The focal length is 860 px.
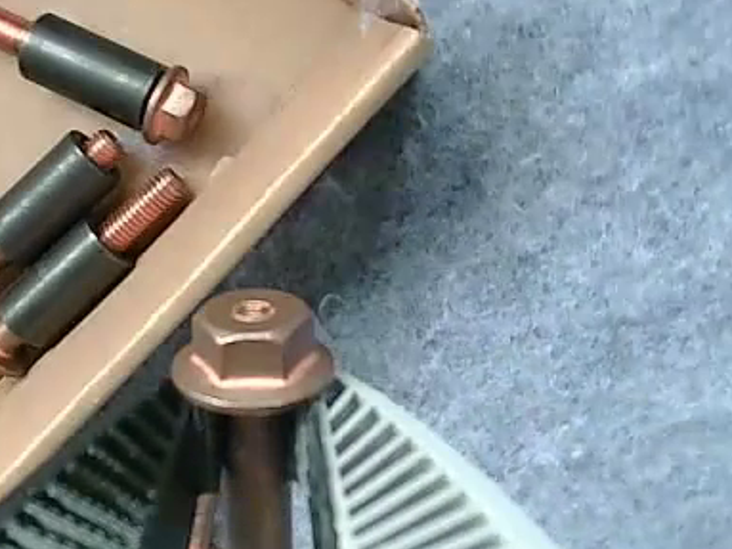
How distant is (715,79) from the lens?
8.42 inches

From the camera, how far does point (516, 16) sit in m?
0.214

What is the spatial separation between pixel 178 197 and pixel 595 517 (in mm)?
135

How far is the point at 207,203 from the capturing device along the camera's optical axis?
0.204 metres

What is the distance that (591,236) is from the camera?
0.726 ft

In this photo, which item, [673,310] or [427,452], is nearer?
[427,452]

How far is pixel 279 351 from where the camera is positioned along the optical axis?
117 mm

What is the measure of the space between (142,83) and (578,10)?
10.6 cm

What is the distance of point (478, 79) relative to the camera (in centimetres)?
21.7

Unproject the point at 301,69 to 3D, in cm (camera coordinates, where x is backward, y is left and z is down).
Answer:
(-21.8, 1.6, -5.2)

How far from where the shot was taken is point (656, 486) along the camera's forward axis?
0.229 m

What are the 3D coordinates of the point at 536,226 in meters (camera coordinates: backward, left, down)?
(-0.222, -0.042, -0.012)

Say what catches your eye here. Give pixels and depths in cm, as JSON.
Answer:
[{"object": "copper bolt", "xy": [257, 352], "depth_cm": 11.7}, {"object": "open cardboard box", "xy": [320, 119], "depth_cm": 17.6}]

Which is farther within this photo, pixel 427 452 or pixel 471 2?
pixel 471 2

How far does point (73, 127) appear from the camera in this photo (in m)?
0.222

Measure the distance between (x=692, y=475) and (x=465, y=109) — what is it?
0.108 m

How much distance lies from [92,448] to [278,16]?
140mm
